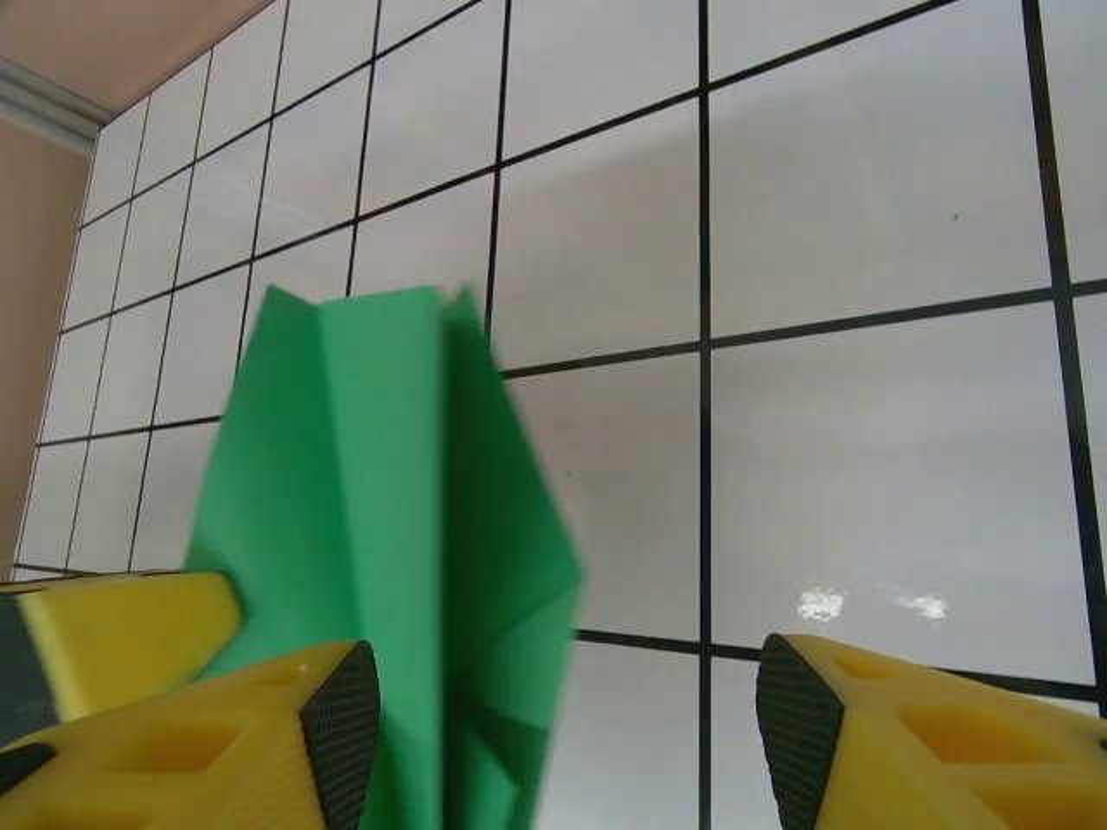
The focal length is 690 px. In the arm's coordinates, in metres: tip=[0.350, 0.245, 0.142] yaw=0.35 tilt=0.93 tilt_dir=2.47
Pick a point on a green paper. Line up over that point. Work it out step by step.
Green paper: at (377, 509)
Spot straight below the gripper: (830, 643)
Error right in the image ≈ -0.068 m
Error up in the image ≈ 0.033 m
Image right, in the arm's axes = (cos(yaw), sin(yaw)) = (cos(0.35), sin(0.35)) = (0.939, 0.343)
Image up, in the arm's axes = (-sin(yaw), cos(yaw)) = (-0.343, 0.939)
Move = error right × image right + error up × image up = -0.068 × (0.939, 0.343) + 0.033 × (-0.343, 0.939) = (-0.075, 0.008) m
Goal = tip + move = (0.350, 0.245) + (-0.075, 0.008) = (0.275, 0.253) m
Length of the move = √((-0.075)² + 0.008²) = 0.075 m
Lined up before moving (within 0.02 m)? 0.075 ≥ 0.02, so no
